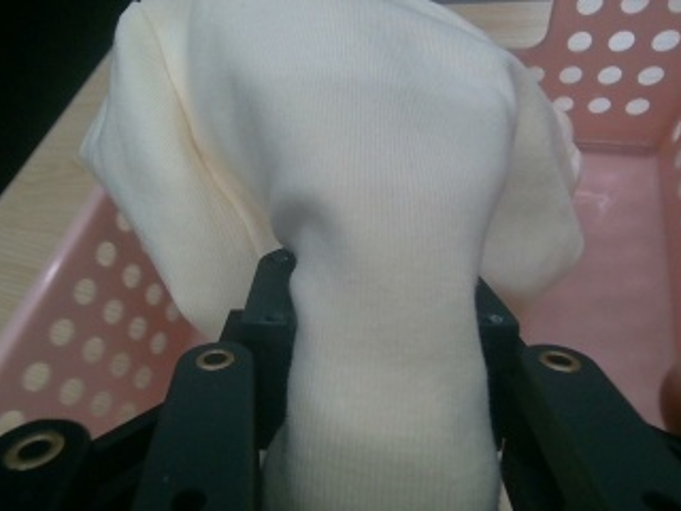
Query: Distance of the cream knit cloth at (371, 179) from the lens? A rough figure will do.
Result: ~77 mm
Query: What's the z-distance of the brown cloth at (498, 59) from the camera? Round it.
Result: I can't find the brown cloth in this picture.
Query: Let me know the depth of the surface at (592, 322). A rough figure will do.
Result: ~184 mm
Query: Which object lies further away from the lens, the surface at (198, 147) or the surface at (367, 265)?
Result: the surface at (198, 147)
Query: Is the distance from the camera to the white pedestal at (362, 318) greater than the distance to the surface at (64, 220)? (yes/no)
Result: I don't see any white pedestal in this image.
